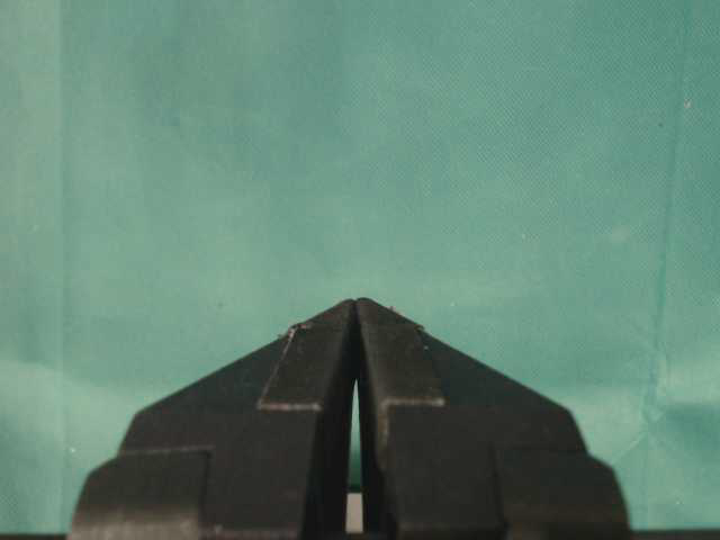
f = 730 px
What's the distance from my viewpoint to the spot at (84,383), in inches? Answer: ~10.5 inches
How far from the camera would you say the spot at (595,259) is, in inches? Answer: ~10.6 inches
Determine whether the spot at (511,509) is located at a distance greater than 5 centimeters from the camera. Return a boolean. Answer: True
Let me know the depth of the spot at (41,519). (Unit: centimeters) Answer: ~27.4 centimeters
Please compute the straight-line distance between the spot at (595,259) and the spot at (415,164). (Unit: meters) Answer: ~0.075 meters
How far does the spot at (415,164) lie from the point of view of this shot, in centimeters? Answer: ~25.8 centimeters
